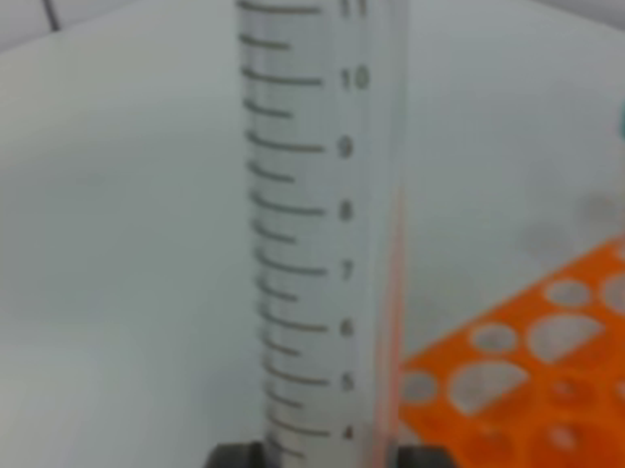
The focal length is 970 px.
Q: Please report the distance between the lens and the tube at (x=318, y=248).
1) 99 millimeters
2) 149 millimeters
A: 1)
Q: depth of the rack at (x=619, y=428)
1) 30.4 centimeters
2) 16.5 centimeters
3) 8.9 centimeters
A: 1)
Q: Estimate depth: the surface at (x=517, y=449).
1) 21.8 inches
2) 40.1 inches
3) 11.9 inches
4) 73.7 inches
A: 3)
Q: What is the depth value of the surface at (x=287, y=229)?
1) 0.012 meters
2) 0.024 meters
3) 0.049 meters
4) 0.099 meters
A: 4)
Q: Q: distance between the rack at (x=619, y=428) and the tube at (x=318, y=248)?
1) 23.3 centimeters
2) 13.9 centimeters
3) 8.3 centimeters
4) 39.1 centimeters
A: 1)
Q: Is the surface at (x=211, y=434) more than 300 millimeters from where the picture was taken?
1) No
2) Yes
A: 2)
